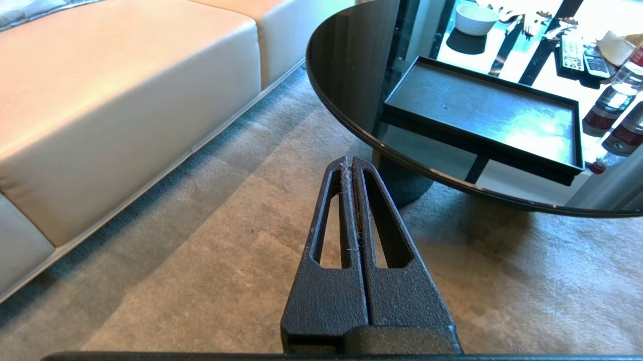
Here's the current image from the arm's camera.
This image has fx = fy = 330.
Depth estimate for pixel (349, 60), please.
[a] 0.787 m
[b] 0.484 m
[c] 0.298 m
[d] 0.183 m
a
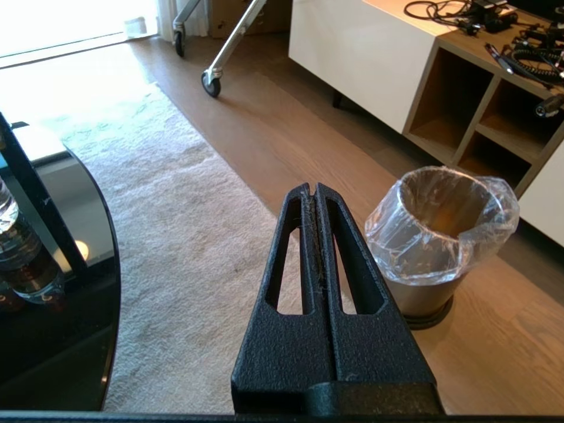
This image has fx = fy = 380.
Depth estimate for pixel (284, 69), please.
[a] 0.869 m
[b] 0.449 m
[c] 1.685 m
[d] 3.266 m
c
